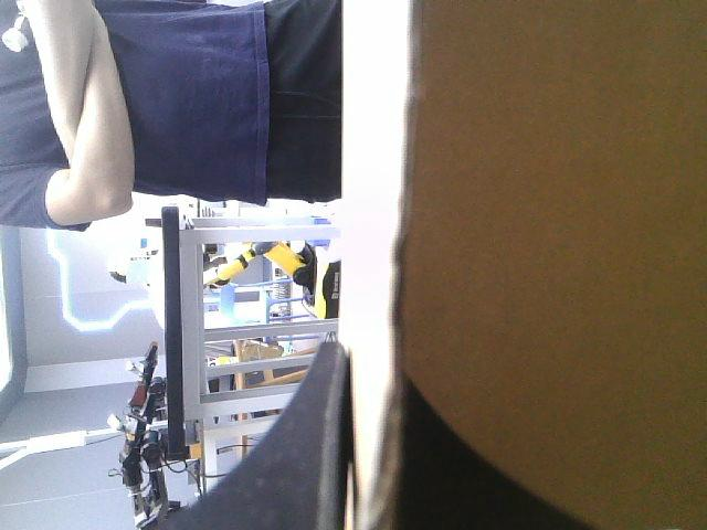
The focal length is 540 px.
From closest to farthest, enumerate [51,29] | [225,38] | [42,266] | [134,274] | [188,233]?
1. [51,29]
2. [225,38]
3. [188,233]
4. [134,274]
5. [42,266]

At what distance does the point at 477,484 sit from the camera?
0.218 ft

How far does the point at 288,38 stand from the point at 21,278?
16.042ft

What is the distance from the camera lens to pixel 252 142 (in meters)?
1.009

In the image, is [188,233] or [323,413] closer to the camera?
[323,413]

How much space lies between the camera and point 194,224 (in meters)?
1.783

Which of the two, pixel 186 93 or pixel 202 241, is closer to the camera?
pixel 186 93

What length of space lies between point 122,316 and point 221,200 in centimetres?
466.2

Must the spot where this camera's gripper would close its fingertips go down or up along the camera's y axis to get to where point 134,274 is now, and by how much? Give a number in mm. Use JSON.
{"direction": "down", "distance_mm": 165}

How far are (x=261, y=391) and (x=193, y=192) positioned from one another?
1.253m

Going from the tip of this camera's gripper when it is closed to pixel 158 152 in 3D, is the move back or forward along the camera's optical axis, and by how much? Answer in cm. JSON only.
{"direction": "forward", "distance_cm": 84.7}

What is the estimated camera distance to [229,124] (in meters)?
0.983

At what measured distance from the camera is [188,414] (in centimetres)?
182.5

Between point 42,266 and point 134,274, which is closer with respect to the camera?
point 134,274

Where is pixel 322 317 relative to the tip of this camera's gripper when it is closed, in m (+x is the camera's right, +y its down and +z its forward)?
(-0.169, 0.461, 3.242)

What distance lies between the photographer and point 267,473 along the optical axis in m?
0.071

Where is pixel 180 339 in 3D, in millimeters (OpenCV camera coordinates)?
(-535, 324, 1743)

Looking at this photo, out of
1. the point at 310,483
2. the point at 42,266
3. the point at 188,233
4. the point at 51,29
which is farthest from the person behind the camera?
the point at 42,266

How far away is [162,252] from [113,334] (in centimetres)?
407.1

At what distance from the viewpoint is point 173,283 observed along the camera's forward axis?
1691mm

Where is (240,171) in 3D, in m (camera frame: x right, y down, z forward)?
(-0.206, -0.125, 1.032)

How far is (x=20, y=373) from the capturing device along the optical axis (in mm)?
5056

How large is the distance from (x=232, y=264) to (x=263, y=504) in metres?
3.508

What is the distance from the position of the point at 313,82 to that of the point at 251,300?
3730 millimetres

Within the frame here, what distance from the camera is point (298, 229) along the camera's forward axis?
6.149 feet

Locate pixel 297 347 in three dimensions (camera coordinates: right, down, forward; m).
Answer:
(-0.386, 0.825, 4.105)

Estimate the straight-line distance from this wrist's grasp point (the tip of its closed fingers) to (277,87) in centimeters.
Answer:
93.9
